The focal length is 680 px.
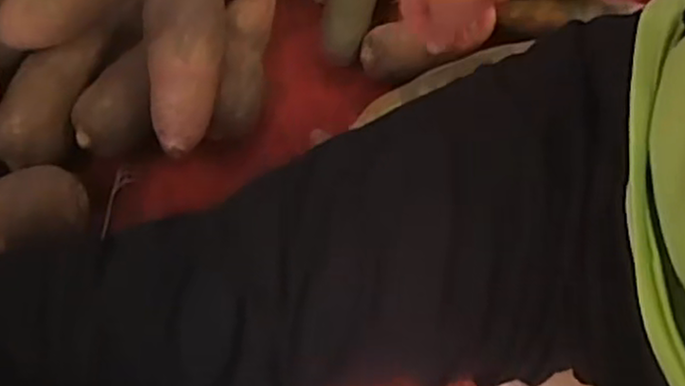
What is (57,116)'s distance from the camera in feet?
2.047

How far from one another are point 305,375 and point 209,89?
32.1 cm

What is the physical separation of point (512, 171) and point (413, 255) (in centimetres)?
7.6

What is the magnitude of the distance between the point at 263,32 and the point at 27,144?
0.253 m

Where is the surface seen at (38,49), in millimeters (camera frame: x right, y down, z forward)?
(-294, -138, 640)

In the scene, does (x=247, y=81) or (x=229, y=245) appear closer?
(x=229, y=245)

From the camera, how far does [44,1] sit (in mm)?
594

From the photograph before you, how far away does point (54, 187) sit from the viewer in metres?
0.612

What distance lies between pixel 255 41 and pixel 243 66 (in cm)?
3.6

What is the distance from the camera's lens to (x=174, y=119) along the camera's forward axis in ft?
1.935

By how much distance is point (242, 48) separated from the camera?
0.657 m

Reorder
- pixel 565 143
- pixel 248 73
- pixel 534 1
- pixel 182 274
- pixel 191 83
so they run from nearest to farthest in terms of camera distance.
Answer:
pixel 182 274 → pixel 565 143 → pixel 191 83 → pixel 248 73 → pixel 534 1

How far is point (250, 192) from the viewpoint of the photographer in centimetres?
37.7

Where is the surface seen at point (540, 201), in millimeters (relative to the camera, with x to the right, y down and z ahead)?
(107, 5, 373)

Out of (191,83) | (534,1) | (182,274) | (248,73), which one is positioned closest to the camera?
(182,274)

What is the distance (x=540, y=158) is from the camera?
1.263 feet

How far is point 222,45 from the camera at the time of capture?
0.612 metres

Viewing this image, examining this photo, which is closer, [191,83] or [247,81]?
[191,83]

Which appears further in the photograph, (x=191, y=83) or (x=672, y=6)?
(x=191, y=83)

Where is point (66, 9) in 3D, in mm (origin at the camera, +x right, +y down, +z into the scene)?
(-253, -168, 607)

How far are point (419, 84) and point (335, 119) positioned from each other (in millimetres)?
145

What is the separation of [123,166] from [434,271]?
0.418 m

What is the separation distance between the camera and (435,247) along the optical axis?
367mm
